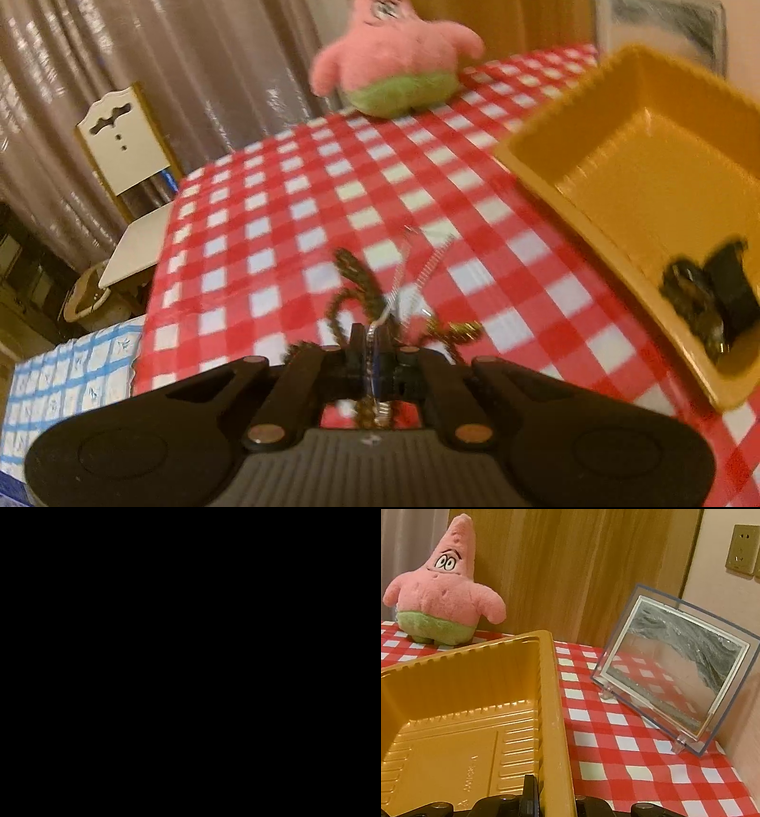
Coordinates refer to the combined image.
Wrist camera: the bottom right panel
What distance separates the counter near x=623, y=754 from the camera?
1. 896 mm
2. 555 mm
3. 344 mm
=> 3.
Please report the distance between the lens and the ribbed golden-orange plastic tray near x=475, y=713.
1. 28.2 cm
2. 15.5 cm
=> 1.
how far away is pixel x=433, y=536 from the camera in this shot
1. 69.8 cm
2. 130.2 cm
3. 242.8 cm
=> 2.
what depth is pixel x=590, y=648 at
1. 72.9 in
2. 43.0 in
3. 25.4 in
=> 3.
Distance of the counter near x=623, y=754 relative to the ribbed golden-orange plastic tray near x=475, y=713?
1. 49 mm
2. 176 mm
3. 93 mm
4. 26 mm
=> 2.
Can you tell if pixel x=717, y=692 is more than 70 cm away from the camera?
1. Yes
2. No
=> 2.
